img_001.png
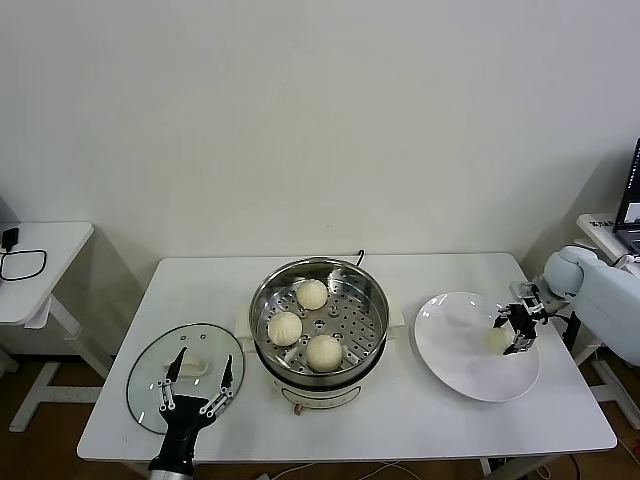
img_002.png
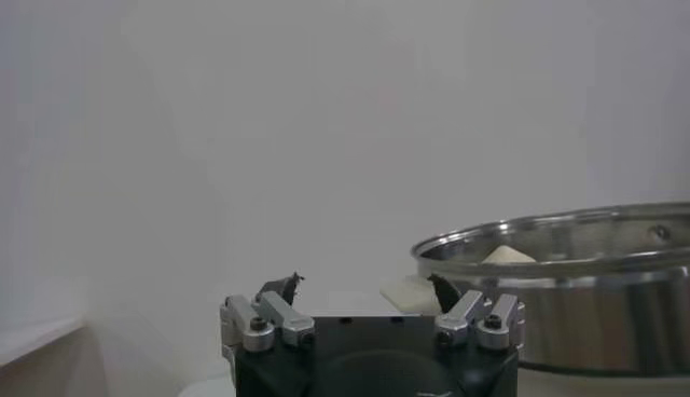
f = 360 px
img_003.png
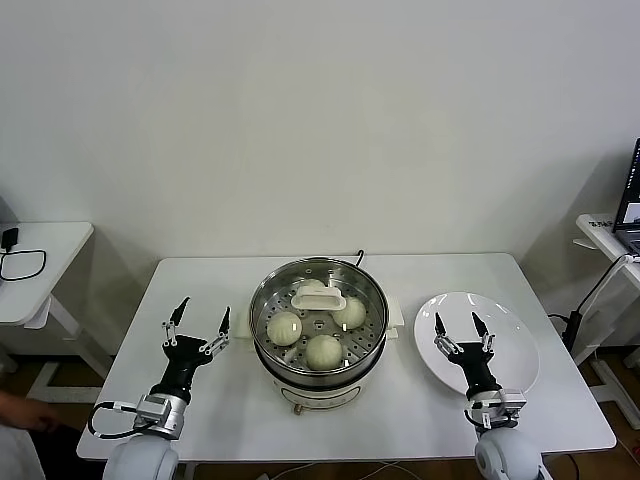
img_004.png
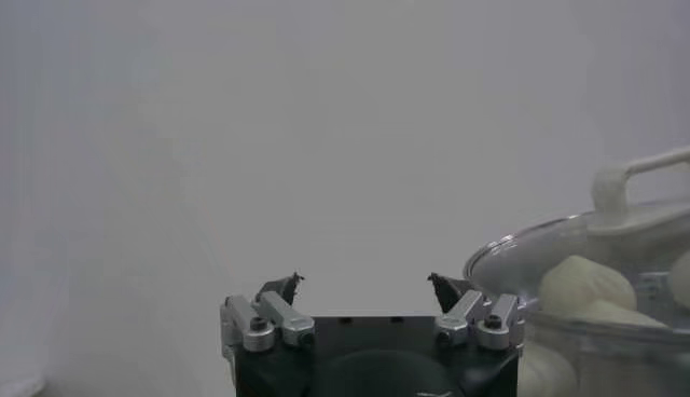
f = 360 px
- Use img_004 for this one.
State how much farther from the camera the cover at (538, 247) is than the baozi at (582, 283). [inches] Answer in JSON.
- {"value_in": 1.9}
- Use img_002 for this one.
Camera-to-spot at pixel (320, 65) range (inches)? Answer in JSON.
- {"value_in": 25.7}
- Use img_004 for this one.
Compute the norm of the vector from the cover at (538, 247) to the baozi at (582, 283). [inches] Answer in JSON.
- {"value_in": 2.2}
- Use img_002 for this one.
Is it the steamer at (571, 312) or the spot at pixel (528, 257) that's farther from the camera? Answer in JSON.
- {"value": "spot at pixel (528, 257)"}
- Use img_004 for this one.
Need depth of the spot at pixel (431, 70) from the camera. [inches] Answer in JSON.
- {"value_in": 22.6}
